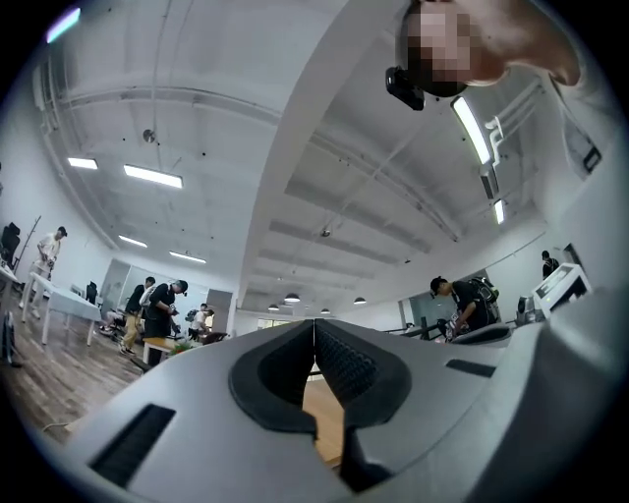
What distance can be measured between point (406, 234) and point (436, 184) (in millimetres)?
2148

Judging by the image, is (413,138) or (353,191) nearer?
(413,138)

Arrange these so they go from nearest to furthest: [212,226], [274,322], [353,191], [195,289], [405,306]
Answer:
1. [353,191]
2. [212,226]
3. [195,289]
4. [405,306]
5. [274,322]

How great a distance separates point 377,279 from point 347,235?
383.8 cm

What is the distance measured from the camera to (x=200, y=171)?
248.1 cm

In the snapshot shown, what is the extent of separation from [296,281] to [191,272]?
453.9 centimetres

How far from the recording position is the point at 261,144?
220.2 centimetres

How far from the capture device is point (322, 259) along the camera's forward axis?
582.5 centimetres

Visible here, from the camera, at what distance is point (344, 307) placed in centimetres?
802.5

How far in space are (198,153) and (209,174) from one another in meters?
0.508

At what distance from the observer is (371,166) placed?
7.196 ft

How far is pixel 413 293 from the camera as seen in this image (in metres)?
5.539

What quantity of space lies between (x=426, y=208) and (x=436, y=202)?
0.325m

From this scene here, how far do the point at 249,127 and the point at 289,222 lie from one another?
2.511 meters

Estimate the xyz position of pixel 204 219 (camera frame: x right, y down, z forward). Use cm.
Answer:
(-319.3, -88.0, 374.6)

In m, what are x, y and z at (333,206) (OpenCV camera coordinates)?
(0.447, -0.973, 3.284)

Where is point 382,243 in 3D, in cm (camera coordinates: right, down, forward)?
(242.3, -22.5, 495.3)

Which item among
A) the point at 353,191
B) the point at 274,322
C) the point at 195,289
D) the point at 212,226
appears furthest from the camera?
the point at 274,322

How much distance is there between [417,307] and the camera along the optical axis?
611.3cm

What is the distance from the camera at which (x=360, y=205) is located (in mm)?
3402

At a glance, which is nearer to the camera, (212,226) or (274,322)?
(212,226)

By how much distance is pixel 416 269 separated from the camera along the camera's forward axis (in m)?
5.707

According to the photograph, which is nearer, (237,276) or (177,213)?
(177,213)
